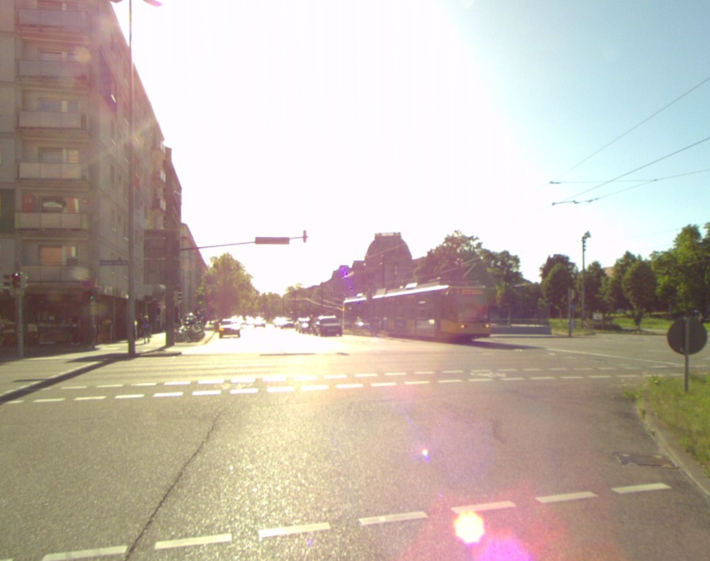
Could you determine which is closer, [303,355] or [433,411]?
[433,411]

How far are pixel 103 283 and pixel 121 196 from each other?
7.93m

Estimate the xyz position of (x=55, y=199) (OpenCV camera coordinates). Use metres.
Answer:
(-17.17, -4.58, 33.12)

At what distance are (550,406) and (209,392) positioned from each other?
667cm

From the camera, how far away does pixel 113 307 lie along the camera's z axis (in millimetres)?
37245

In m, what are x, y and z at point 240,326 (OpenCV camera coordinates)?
(-10.27, 4.32, 50.93)

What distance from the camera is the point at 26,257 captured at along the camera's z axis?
1267 inches

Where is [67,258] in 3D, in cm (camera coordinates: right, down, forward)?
(-1638, -121, 3273)

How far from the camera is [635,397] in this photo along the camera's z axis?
9268mm

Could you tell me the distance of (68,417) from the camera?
933 cm

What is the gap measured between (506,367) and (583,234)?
6504 centimetres

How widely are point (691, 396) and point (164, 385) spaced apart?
34.8ft

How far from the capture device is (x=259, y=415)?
9.05 metres

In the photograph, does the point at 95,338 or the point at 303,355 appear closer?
the point at 303,355

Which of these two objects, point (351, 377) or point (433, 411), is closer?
point (433, 411)

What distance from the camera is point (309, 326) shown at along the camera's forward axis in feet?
181

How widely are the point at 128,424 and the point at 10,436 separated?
157 cm

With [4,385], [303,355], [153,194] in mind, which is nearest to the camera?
[4,385]

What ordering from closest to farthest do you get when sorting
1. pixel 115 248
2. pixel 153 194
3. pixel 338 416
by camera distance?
1. pixel 338 416
2. pixel 115 248
3. pixel 153 194

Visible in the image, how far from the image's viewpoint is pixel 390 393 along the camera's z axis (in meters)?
10.5

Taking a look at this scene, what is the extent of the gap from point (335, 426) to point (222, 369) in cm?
877

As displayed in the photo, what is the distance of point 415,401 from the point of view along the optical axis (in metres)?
9.66

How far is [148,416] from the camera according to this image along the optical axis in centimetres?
922
